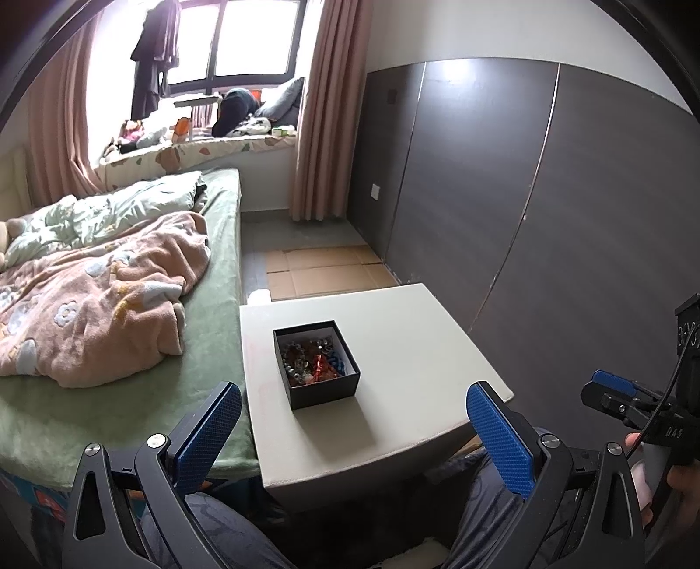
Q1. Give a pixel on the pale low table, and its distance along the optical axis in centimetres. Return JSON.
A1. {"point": [394, 332], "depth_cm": 52.5}

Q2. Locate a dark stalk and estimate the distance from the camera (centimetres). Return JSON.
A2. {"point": null, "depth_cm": null}

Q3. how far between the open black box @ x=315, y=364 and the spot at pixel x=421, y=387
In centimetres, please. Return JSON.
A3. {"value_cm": 18.1}

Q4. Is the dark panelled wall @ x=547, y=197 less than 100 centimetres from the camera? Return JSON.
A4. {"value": true}

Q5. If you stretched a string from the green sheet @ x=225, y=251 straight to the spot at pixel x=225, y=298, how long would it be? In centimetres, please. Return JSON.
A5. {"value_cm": 21.8}

